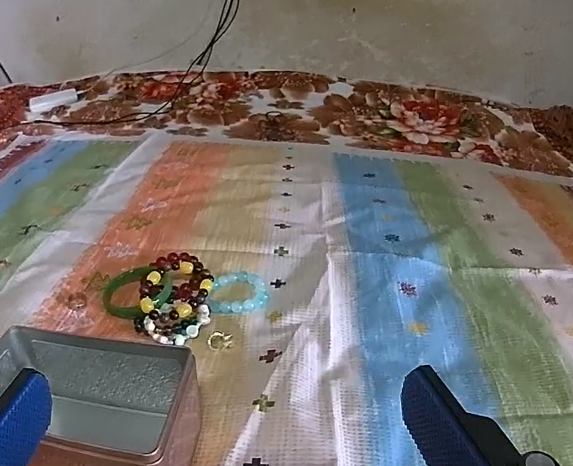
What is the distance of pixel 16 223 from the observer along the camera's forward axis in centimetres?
52.9

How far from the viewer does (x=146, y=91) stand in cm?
111.2

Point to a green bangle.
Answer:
[135, 295]

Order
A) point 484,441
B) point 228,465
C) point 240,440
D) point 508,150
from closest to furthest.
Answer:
point 484,441
point 228,465
point 240,440
point 508,150

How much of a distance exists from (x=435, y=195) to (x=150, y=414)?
574mm

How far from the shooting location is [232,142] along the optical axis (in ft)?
2.847

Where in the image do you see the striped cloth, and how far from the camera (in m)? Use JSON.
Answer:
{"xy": [413, 331], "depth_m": 0.399}

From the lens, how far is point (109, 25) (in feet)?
3.630

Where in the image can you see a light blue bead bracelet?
(241,292)

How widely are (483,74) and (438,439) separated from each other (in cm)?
122.7

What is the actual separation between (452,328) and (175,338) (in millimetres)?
262

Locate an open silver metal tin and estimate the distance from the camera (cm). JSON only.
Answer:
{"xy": [85, 417], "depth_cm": 27.6}

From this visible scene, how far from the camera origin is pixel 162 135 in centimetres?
88.8

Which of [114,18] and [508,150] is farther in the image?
[114,18]

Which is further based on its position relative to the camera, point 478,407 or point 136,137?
point 136,137

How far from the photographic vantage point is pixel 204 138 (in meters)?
0.888

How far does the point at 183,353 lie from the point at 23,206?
47.0cm

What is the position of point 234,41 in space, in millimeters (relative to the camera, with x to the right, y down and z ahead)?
(-130, -523, 1115)

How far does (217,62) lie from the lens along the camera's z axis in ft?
3.757

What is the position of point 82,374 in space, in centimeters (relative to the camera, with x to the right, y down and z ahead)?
(-14.3, 10.0, 27.6)

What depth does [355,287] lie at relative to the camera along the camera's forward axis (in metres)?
0.450
